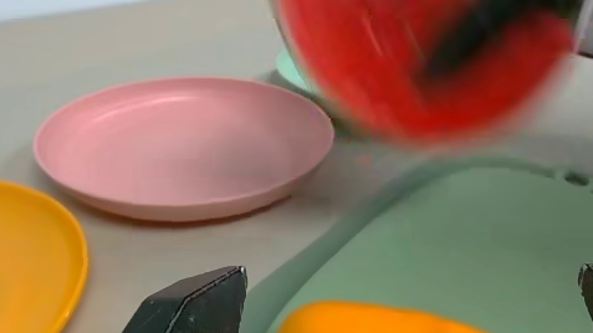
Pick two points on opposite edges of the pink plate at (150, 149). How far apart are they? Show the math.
Physical size ≈ 18.3 cm
Opposite edges: (32, 149), (330, 149)
Apparent size = 330 − 32 = 298 px
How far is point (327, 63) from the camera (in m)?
0.218
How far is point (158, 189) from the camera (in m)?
0.301
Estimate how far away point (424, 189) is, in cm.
33.1
